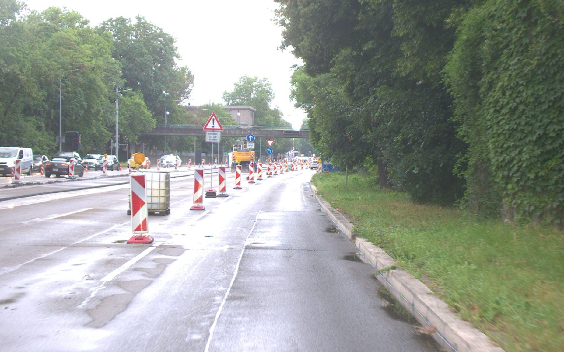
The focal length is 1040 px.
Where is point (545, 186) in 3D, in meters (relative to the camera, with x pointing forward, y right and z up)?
(18.19, 4.60, -0.18)

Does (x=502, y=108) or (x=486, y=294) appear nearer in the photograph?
(x=486, y=294)

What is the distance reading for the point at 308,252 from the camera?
16.8 metres

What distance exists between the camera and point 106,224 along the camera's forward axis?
73.6 feet

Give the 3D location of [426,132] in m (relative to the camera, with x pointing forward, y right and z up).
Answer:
(26.17, 3.62, 1.08)

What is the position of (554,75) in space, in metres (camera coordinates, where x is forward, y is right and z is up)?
(17.78, 4.64, 1.71)

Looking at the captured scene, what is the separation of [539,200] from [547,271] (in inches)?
282

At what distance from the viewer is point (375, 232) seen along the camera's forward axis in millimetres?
18929

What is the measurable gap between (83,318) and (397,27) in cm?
1886

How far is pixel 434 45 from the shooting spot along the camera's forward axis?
74.6 ft

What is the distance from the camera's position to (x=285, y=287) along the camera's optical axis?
1243cm

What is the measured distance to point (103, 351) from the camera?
816 cm

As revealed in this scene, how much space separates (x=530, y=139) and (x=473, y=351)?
11.0 m

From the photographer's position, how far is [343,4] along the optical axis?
27.6m

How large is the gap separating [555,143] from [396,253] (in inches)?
176

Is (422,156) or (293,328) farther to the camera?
(422,156)

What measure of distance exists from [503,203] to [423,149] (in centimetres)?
756

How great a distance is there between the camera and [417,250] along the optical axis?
1424cm

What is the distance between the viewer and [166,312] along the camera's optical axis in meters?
10.3

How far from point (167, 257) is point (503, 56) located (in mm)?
7714

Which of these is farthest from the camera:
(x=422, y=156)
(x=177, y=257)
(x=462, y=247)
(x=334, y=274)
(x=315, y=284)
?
(x=422, y=156)

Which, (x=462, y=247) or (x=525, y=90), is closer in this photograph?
(x=462, y=247)

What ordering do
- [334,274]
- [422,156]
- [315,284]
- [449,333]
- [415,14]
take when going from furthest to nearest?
[422,156], [415,14], [334,274], [315,284], [449,333]
